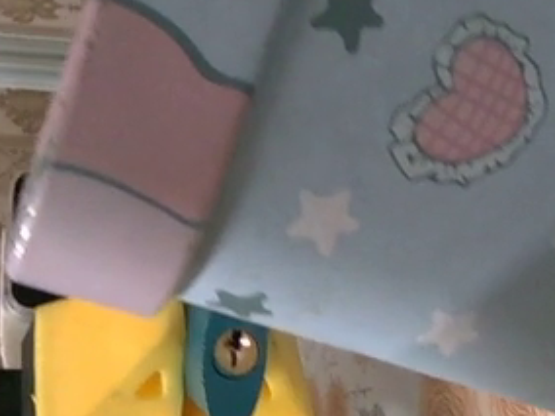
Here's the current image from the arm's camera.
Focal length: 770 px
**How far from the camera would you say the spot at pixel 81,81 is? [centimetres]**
approx. 6.6 centimetres

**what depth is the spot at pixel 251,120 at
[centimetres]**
approx. 6.8 centimetres

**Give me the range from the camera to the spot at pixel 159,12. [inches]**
approx. 2.6 inches

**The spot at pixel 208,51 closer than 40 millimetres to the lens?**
no

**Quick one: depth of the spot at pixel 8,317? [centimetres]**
approx. 22.4 centimetres

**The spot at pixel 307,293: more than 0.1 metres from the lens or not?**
no

